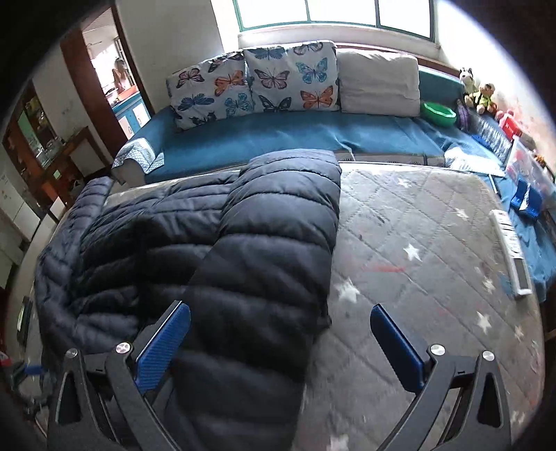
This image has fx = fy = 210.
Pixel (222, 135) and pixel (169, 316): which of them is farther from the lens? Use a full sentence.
Comparing pixel (169, 316) and pixel (222, 135), the more distant object is pixel (222, 135).
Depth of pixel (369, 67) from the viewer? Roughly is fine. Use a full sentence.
The distance between the camera and pixel (369, 67) comes out to 80 cm.
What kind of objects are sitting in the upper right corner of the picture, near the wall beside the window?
Stuffed toys
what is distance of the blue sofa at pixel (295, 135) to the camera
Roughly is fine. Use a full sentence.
From the viewpoint of this photo, the blue sofa at pixel (295, 135) is 87 cm away.
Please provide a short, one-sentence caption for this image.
A robotic gripper faces a table draped with dark clothing in a lived-in room.
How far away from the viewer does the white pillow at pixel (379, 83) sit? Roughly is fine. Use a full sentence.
The distance between the lens and the white pillow at pixel (379, 83) is 85 cm.
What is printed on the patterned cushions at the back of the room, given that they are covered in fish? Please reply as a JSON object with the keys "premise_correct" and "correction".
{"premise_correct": false, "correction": "The patterned cushions are printed with butterflies, not fish."}
